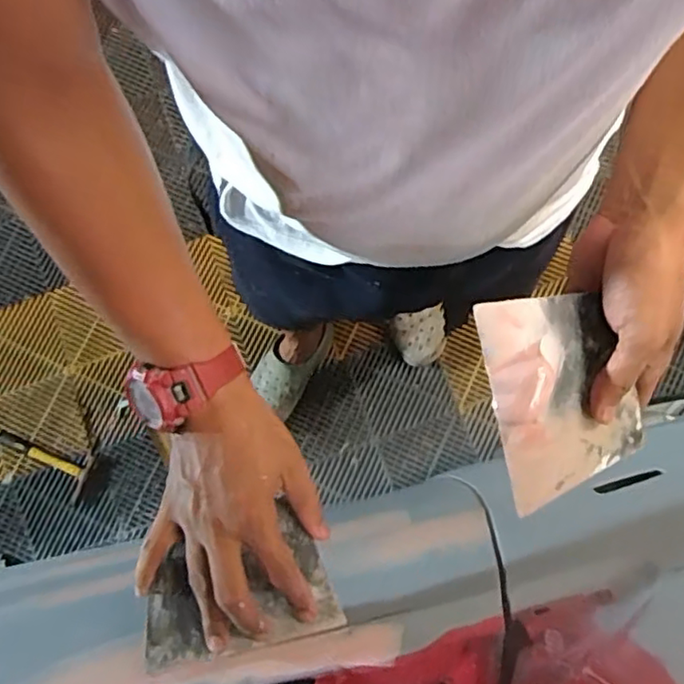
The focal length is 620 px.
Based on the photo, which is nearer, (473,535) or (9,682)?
(9,682)

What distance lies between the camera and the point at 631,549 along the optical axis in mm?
494

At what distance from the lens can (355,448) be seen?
1408 mm

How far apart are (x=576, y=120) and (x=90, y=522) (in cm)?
138.4

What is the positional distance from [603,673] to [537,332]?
0.208m

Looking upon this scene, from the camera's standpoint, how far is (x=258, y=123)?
350 millimetres

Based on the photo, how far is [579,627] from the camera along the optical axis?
425 mm

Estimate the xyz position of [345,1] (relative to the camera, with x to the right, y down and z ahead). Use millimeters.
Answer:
(2, -139, 250)

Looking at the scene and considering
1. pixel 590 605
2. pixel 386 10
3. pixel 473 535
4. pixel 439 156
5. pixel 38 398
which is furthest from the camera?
pixel 38 398

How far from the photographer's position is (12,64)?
293 mm

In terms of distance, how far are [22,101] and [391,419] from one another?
119.1 centimetres

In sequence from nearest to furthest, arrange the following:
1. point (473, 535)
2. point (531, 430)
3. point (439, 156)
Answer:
point (439, 156)
point (531, 430)
point (473, 535)

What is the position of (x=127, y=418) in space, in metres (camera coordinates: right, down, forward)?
(-0.498, 0.178, 1.479)

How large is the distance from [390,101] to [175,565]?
0.365 metres

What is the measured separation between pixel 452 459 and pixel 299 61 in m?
1.194

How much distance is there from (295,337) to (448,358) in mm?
358

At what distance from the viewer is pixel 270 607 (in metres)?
0.466

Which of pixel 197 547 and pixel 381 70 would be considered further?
pixel 197 547

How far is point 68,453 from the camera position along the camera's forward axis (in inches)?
57.43

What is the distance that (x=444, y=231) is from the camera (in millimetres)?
416

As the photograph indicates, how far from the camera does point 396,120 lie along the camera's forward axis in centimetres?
31.9

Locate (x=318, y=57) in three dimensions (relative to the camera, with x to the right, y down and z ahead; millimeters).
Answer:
(-11, -134, 289)

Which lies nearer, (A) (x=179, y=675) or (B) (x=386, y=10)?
(B) (x=386, y=10)
